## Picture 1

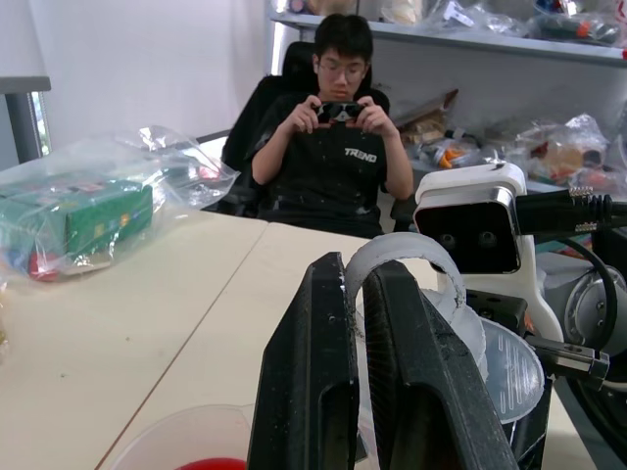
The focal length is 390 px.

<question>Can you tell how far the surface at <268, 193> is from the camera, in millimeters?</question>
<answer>1163</answer>
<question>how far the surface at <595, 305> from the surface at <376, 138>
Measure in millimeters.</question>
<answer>925</answer>
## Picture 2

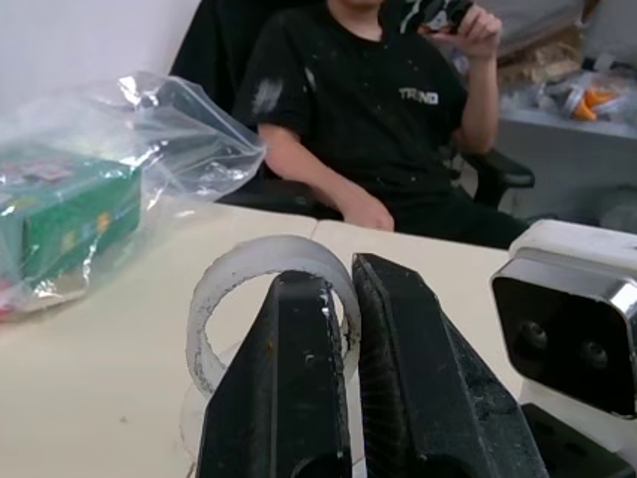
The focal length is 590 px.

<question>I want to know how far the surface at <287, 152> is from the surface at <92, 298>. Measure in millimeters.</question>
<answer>619</answer>
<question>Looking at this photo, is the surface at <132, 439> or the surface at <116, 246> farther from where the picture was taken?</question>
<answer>surface at <116, 246></answer>
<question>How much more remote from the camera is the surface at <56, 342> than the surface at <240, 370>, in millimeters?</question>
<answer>363</answer>
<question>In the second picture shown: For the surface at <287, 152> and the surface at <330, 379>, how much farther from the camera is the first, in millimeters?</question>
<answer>990</answer>
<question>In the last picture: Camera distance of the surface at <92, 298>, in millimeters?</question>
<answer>487</answer>
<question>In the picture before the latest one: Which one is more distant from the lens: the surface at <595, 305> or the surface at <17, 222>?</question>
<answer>surface at <17, 222></answer>
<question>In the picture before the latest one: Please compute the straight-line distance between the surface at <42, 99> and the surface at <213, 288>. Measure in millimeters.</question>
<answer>678</answer>
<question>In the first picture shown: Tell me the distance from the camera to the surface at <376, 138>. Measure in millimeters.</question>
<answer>1106</answer>
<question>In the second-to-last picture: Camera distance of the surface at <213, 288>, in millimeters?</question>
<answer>498</answer>
